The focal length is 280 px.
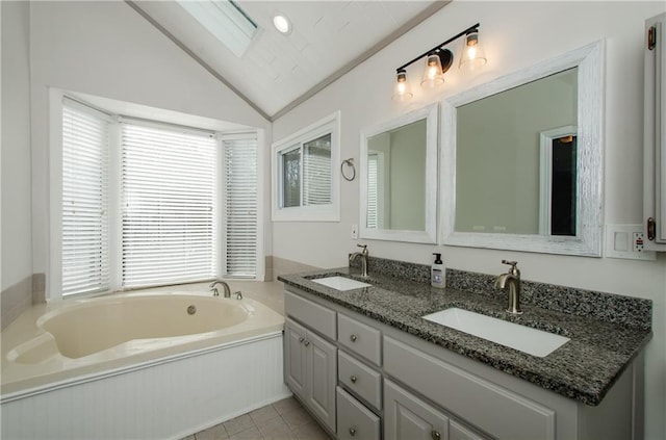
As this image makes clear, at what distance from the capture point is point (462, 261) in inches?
56.5

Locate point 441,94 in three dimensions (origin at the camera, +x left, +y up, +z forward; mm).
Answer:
(-587, 679, 1524)

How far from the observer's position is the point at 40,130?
7.06 ft

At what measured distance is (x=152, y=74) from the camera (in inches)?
102

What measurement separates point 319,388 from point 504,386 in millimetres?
1038

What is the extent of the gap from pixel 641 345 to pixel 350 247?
156 centimetres

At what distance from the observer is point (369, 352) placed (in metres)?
1.19

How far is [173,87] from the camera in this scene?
8.80 ft

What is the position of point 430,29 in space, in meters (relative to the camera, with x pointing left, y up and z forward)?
(-0.55, 1.07, 1.59)

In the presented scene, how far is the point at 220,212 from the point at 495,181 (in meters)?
2.85

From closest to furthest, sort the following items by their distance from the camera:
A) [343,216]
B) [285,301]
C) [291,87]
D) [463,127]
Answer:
[463,127], [285,301], [343,216], [291,87]

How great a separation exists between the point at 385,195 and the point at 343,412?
4.10 feet

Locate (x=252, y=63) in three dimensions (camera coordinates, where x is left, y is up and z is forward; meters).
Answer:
(0.74, 1.43, 2.58)

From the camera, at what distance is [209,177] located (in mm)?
3244

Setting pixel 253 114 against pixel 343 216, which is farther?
pixel 253 114

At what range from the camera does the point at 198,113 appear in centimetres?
282

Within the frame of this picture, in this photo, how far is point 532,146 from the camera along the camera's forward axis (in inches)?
46.6

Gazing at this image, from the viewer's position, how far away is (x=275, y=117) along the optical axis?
315cm

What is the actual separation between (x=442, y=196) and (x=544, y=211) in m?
0.47

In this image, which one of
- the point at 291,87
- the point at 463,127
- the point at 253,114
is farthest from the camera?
the point at 253,114

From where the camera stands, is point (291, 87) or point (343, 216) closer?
point (343, 216)

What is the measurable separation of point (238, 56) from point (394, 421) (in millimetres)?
2914

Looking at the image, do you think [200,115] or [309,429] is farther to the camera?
[200,115]
